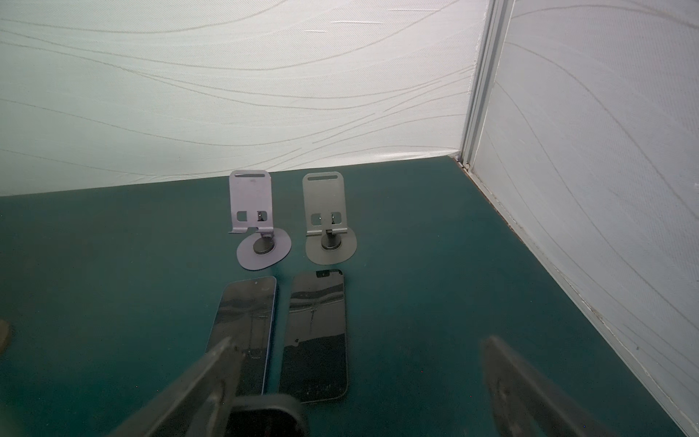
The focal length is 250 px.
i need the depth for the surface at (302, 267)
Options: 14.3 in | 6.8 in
14.3 in
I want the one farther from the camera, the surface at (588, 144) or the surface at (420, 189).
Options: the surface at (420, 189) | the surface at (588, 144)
the surface at (420, 189)
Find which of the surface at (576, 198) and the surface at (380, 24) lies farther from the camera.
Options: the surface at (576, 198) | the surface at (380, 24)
the surface at (380, 24)
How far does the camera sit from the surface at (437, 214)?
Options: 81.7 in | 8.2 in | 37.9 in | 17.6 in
17.6 in
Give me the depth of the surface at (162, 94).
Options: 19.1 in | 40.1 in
19.1 in
